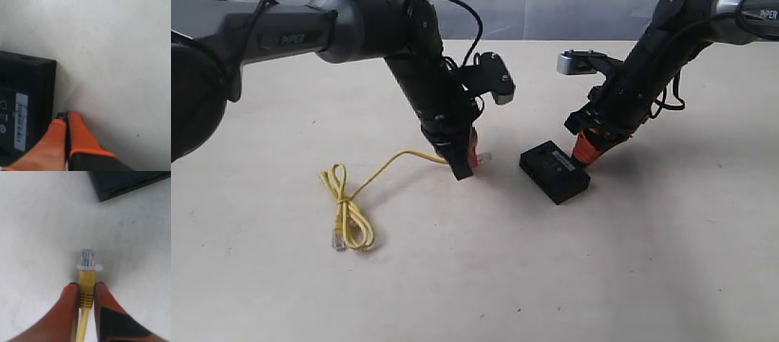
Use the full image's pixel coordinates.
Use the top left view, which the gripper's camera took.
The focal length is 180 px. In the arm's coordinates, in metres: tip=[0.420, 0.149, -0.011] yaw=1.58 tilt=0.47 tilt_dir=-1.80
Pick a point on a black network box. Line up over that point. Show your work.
Black network box: at (8, 107)
Spot straight below the gripper: (71, 121)
Error right in the image: about -0.031 m
Error up in the image: about 0.015 m
Image right, in the arm's axes = (cos(yaw), sin(yaw)) = (cos(1.58), sin(1.58)) = (-0.009, 1.000)
Image up, in the arm's axes = (-sin(yaw), cos(yaw)) = (-1.000, -0.009)
Move = error right * image right + error up * image up = -0.031 * (-0.009, 1.000) + 0.015 * (-1.000, -0.009) = (-0.015, -0.031) m
New position = tip + move = (0.420, 0.149) + (-0.015, -0.031) = (0.405, 0.118) m
Distance to move = sqrt((-0.015)^2 + (-0.031)^2) = 0.034 m
Lined up before moving (within 0.02 m)? 0.034 >= 0.02, so no
